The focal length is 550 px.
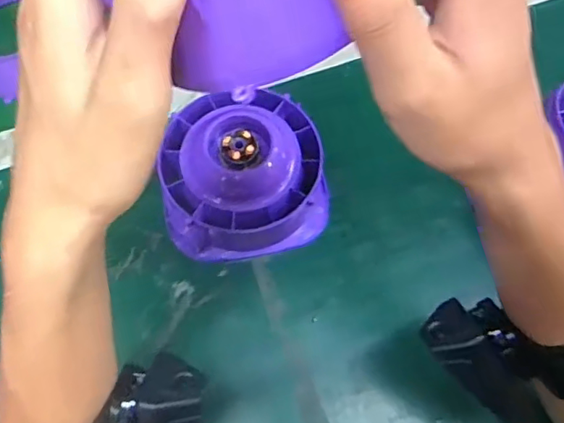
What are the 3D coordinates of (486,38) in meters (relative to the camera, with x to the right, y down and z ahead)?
(0.066, -0.057, 0.180)

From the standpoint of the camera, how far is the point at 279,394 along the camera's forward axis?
423mm

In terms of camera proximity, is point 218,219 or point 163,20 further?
point 218,219

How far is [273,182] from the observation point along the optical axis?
16.61 inches

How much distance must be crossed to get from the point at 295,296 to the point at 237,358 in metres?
0.07

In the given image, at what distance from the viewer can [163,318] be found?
16.78 inches

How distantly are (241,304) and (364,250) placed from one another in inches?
4.33

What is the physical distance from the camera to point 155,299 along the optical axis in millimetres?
435

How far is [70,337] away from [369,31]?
165 mm

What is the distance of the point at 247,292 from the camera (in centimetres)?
44.1

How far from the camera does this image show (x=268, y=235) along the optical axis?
1.483ft

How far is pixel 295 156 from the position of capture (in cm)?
42.8

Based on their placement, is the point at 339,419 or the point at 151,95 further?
the point at 339,419

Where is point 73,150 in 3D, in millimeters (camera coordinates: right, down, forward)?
(-69, -20, 174)

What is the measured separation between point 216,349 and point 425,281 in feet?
0.57

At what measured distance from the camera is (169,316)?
42.6cm

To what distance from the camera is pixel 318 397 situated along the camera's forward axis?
424mm

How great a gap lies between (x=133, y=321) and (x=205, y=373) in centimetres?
7.0

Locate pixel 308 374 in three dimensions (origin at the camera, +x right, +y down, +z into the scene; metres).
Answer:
(0.018, 0.123, 0.429)

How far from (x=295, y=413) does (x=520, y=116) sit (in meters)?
0.29
